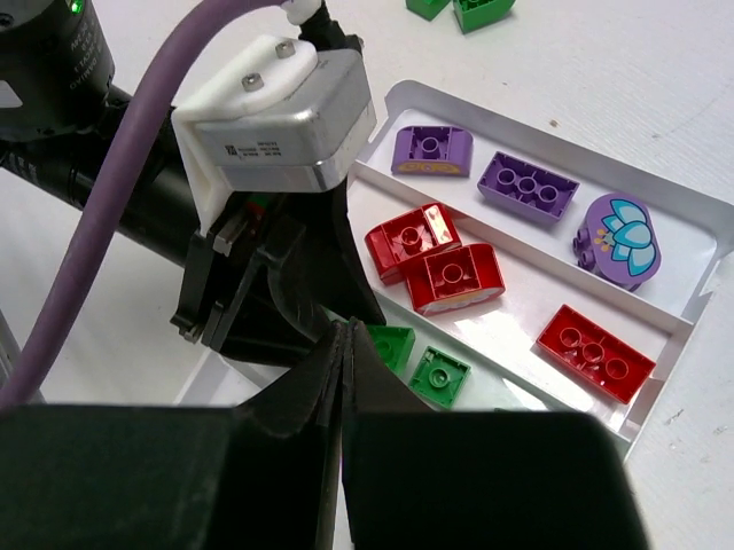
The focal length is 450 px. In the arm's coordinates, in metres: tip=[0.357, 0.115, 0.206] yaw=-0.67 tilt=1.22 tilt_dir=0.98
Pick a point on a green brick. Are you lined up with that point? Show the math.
Green brick: at (439, 377)
Spot straight below the gripper: (415, 386)
Offset right in the picture ≈ 0.019 m
Offset up in the picture ≈ 0.004 m
Picture right, in the arm's axes = (cos(yaw), sin(yaw)) = (cos(-0.67), sin(-0.67)) = (0.784, -0.621)
Picture up, in the arm's axes = (-sin(yaw), cos(yaw)) = (0.621, 0.784)
Move = offset right × picture right + offset up × picture up = 0.019 × (0.784, -0.621) + 0.004 × (0.621, 0.784) = (0.017, -0.009) m
New position = tip + move = (0.357, 0.115) + (0.017, -0.009) = (0.374, 0.106) m
Length of the move = √(0.017² + (-0.009)²) = 0.019 m
Lined up (within 0.02 m)? 0.019 < 0.02, so yes
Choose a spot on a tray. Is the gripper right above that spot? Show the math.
Tray: at (654, 320)
Spot straight below the gripper: (415, 386)
Offset right in the picture ≈ 0.159 m
Offset up in the picture ≈ 0.038 m
Picture right, in the arm's axes = (cos(yaw), sin(yaw)) = (cos(-0.67), sin(-0.67)) = (0.784, -0.621)
Picture up, in the arm's axes = (-sin(yaw), cos(yaw)) = (0.621, 0.784)
Move = offset right × picture right + offset up × picture up = 0.159 × (0.784, -0.621) + 0.038 × (0.621, 0.784) = (0.148, -0.069) m
New position = tip + move = (0.357, 0.115) + (0.148, -0.069) = (0.505, 0.046) m
Length of the move = √(0.148² + (-0.069)²) = 0.163 m
Lined up (within 0.02 m)? 0.163 ≥ 0.02, so no
